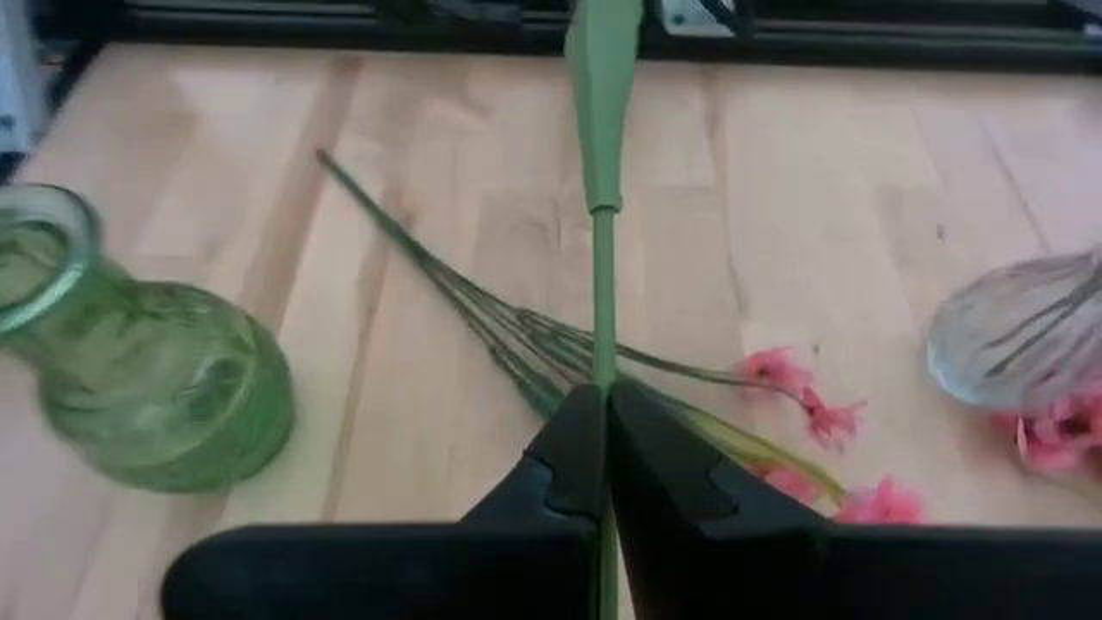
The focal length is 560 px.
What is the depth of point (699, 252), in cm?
30.9
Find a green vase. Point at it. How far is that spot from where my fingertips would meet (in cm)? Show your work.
Where the fingertips would meet: pixel (608, 407), depth ≈ 10.9 cm
Green vase: pixel (148, 372), depth ≈ 17.6 cm
Forward = object depth − fingertip depth = 17.6 − 10.9 = 6.7 cm
Right of the fingertips ≈ -14.0 cm
Down from the fingertips ≈ 0.1 cm
Total distance = √(forward² + right² + down²) = √(6.7² + (-14.0)² + 0.1²) = 15.5 cm
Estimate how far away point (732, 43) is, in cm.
38.2
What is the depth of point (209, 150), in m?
0.340
